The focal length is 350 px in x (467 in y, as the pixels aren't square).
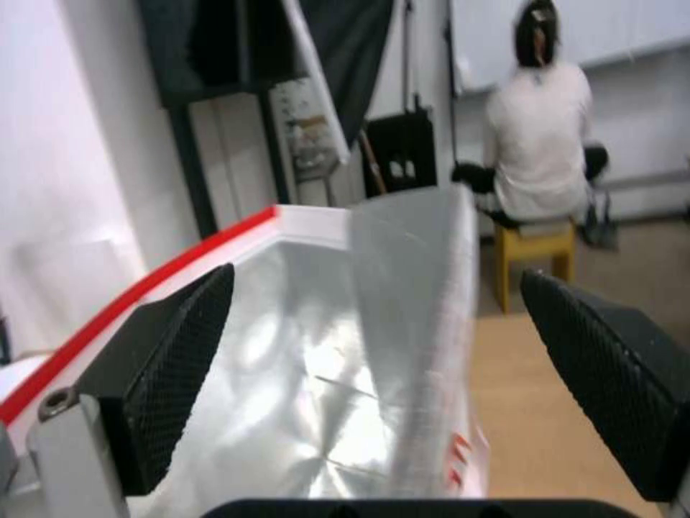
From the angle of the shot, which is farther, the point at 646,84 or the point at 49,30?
the point at 646,84

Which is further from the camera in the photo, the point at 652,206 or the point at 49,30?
the point at 652,206

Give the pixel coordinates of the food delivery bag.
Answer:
[346, 344]

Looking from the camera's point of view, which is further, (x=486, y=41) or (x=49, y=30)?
(x=486, y=41)

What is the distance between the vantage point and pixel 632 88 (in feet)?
7.241

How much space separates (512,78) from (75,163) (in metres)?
1.684

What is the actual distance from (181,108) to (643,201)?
2.936 meters

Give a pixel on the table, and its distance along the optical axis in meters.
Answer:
[532, 424], 0.447 meters

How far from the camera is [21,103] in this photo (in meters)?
0.707

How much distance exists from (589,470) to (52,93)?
1.006 meters

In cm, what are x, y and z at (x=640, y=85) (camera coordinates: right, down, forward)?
(189.6, -83.6, 219.7)

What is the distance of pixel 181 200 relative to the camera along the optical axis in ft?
2.986

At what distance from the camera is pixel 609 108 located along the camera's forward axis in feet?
7.438

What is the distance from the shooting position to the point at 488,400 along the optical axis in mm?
494

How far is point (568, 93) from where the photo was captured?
5.053 ft

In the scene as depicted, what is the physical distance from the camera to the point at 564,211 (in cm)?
168.7

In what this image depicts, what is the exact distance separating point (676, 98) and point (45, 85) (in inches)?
123.25

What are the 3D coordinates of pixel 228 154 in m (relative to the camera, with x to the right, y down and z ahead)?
(-0.374, -0.254, 1.116)

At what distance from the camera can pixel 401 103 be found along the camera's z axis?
2.383m
